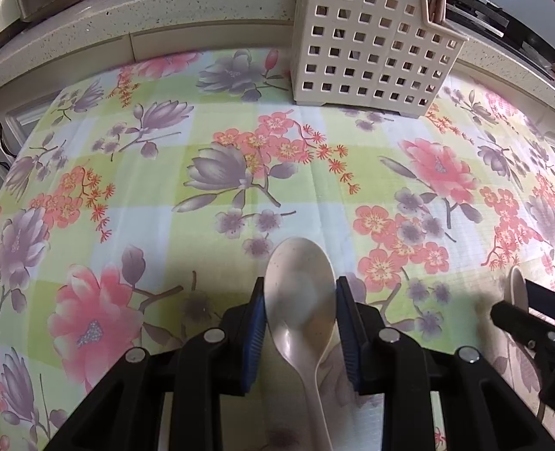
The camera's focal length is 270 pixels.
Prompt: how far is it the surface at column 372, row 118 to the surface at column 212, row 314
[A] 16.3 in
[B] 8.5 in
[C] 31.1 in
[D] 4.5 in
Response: [B] 8.5 in

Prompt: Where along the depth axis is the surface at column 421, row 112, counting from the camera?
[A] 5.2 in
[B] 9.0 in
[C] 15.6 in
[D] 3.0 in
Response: [B] 9.0 in

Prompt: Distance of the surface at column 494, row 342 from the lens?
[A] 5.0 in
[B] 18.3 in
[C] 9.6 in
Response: [A] 5.0 in

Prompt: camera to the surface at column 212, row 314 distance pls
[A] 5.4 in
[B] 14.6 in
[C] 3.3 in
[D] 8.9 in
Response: [A] 5.4 in

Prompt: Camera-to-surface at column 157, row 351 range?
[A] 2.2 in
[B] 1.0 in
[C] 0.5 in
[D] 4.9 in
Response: [D] 4.9 in

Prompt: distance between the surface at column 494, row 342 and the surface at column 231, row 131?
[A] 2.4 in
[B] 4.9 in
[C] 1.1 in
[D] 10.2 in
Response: [D] 10.2 in

